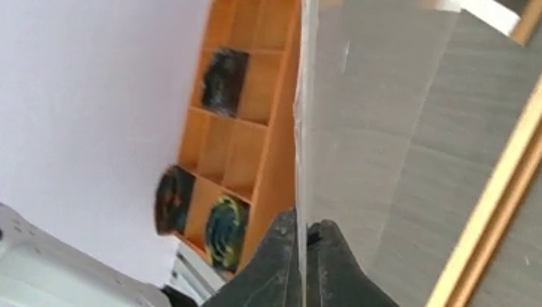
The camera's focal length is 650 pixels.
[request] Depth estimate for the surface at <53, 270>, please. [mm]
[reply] Approx. 543 mm
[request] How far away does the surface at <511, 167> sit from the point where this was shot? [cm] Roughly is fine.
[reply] Approx. 45 cm
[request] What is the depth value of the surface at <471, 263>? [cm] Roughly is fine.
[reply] Approx. 47 cm
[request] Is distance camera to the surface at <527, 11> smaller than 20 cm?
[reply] No
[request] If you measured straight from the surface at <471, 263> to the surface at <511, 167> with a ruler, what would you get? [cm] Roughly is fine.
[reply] Approx. 8 cm
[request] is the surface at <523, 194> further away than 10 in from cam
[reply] Yes
